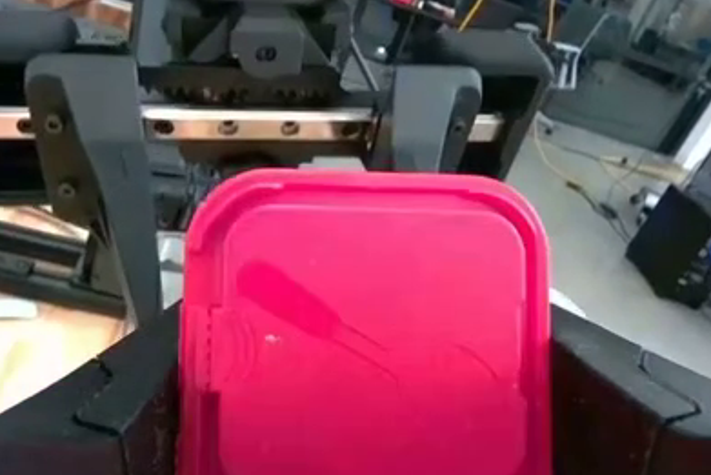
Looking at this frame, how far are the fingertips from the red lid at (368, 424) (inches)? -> Roughly 1.5 in.
